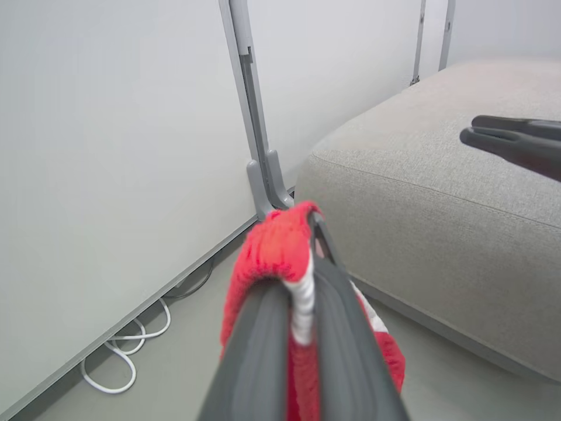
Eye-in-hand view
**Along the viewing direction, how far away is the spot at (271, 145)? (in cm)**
80.1

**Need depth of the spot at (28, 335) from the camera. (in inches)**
19.4

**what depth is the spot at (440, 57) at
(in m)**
1.226

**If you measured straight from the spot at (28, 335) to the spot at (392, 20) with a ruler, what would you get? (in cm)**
137.3

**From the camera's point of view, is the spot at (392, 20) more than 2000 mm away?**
Nope

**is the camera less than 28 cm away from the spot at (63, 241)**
Nope

